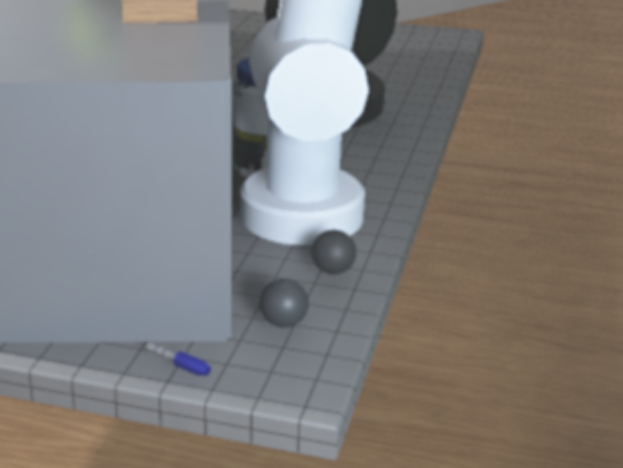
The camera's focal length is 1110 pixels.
Question: Distance of the ball at (x=284, y=302) from camera < 1700 millimetres?
A) No
B) Yes
Answer: B

Question: How much distance separates the camera from point (x=262, y=170)?
A) 1086 millimetres
B) 1993 millimetres
C) 3656 millimetres
Answer: A

Question: From where this photo was taken, how far away is the plug at (x=183, y=360)?
A) 832 millimetres
B) 220 millimetres
C) 113 millimetres
D) 428 millimetres
Answer: A

Question: Length of the straight line joining the ball at (x=284, y=302) and the plug at (x=183, y=360)?
A) 451 millimetres
B) 96 millimetres
C) 207 millimetres
D) 44 millimetres
Answer: B

Question: distance camera point (x=302, y=230)
A) 1011 millimetres
B) 1994 millimetres
Answer: A

Question: How much distance separates the camera from point (x=244, y=154)?
A) 574 millimetres
B) 1131 millimetres
Answer: B

Question: distance camera point (x=248, y=221)
A) 1038 millimetres
B) 1875 millimetres
C) 3387 millimetres
Answer: A

